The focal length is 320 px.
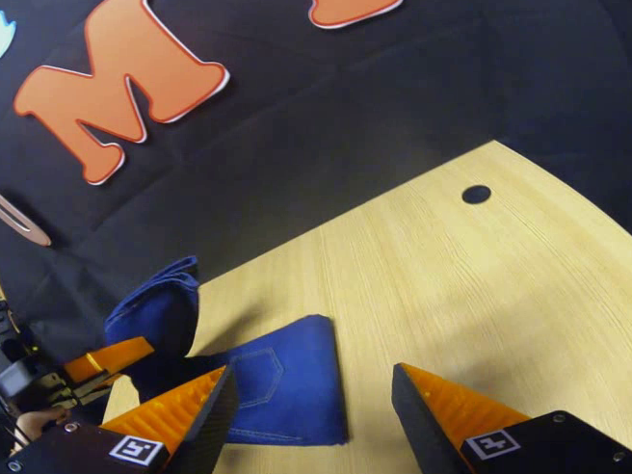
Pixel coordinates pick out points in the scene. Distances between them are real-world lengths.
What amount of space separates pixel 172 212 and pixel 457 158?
23.67 inches

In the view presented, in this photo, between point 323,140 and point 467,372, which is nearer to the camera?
point 467,372

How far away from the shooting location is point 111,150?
0.452m

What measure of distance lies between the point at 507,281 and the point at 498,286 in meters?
0.014

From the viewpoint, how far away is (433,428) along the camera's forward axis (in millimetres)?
83

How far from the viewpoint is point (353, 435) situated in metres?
0.298

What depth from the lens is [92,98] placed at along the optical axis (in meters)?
0.370

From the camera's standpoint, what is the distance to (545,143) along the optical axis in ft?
1.622

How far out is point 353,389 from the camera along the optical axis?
1.153ft

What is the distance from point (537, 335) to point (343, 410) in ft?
0.839

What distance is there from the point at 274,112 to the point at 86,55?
0.361 meters

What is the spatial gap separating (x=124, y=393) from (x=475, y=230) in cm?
90.6

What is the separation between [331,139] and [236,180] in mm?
196

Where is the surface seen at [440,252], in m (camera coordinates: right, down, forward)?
(0.191, 0.027, 0.443)

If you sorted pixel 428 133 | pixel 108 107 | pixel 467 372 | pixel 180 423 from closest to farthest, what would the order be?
pixel 180 423 → pixel 467 372 → pixel 108 107 → pixel 428 133

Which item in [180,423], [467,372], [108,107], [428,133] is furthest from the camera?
[428,133]

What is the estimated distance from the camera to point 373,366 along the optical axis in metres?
0.364

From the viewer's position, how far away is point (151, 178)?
1.686 feet

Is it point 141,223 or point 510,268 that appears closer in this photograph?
point 510,268

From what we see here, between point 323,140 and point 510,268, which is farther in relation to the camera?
point 323,140

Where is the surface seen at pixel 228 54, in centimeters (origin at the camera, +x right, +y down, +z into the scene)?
(-13.2, -32.2, 38.5)

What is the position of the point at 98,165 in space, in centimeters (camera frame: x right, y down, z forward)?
(-41.1, -15.8, 46.5)

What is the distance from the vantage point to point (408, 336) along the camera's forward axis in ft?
1.218
